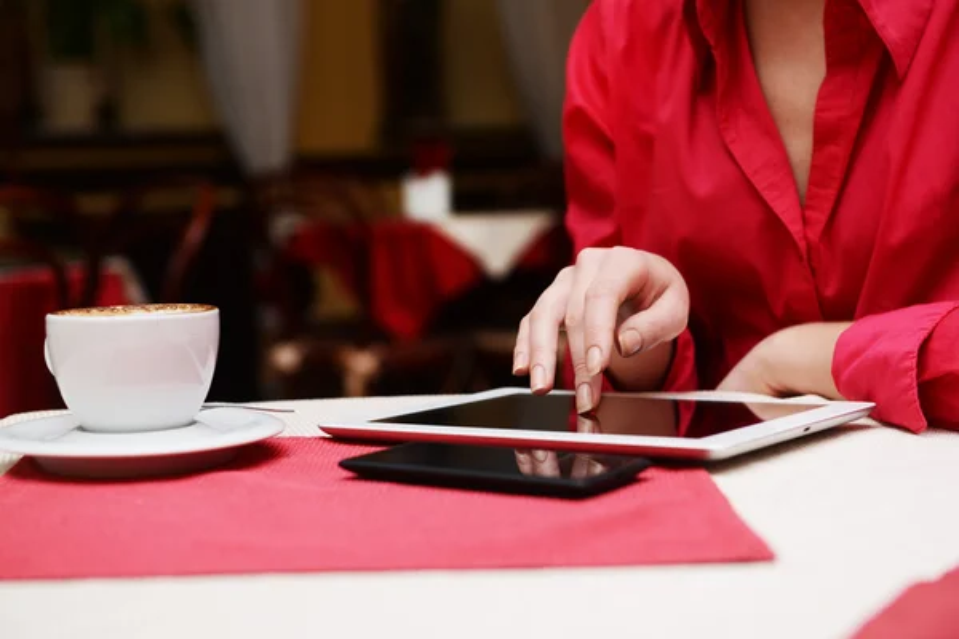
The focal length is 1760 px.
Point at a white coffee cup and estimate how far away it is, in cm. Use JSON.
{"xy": [133, 363], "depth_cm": 90.9}
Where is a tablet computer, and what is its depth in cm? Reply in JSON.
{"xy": [612, 422], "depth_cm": 95.2}
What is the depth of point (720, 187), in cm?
133.1
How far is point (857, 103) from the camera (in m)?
1.263
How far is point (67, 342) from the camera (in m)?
0.907
